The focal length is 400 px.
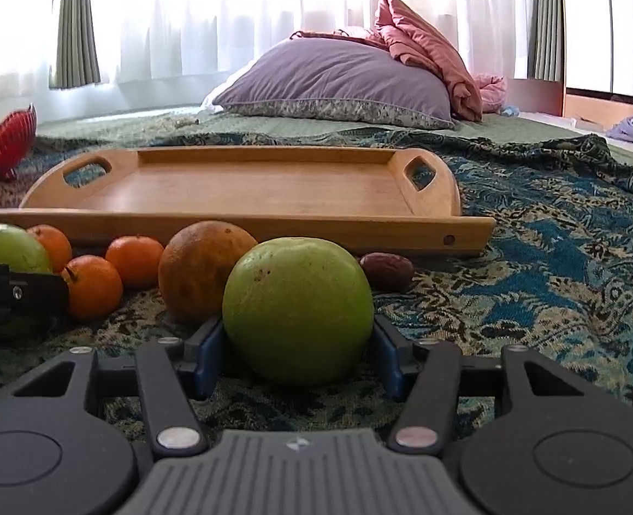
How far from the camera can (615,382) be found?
0.118 m

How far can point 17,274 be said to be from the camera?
5.18 inches

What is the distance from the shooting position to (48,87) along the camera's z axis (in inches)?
56.35

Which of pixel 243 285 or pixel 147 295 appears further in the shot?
pixel 147 295

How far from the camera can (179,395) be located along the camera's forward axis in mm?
72

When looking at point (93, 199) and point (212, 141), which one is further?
point (212, 141)

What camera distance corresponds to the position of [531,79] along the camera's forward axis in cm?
154.1

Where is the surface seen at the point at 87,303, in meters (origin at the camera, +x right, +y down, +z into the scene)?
(-0.106, 0.023, 0.168)

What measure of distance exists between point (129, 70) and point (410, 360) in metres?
1.954

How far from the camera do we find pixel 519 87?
1.586m

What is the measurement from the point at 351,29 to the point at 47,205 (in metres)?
1.286

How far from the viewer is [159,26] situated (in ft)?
4.991

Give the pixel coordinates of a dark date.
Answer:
(386, 271)

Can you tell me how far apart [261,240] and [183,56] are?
1.692 meters

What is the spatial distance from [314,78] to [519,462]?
107.3 cm

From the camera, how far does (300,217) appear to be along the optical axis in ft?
0.802

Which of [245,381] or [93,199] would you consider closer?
[245,381]

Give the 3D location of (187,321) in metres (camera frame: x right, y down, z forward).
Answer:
(-0.056, 0.028, 0.171)
